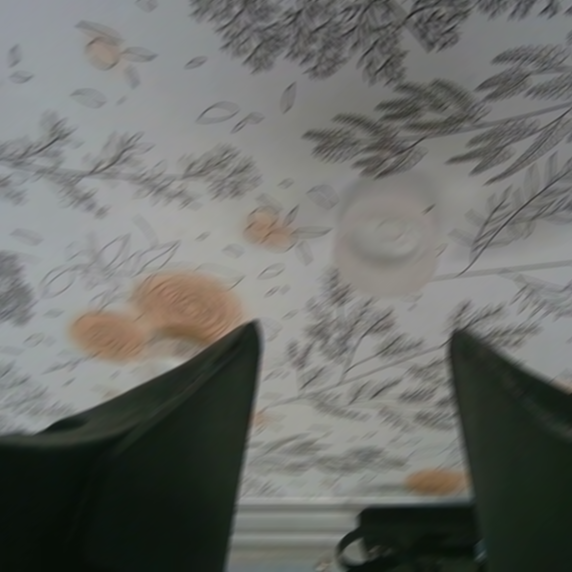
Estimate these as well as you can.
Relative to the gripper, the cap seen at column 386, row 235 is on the right.
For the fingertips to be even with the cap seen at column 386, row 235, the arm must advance 3.1 cm.
